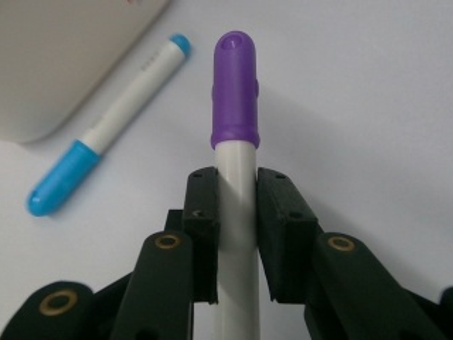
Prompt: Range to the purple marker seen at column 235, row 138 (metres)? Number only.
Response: 0.097

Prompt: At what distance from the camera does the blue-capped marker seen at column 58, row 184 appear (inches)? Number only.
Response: 6.6

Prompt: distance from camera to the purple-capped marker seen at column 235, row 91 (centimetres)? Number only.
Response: 10.2

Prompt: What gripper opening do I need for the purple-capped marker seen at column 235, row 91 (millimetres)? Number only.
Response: 16

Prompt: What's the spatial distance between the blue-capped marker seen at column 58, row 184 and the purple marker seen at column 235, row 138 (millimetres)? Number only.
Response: 116

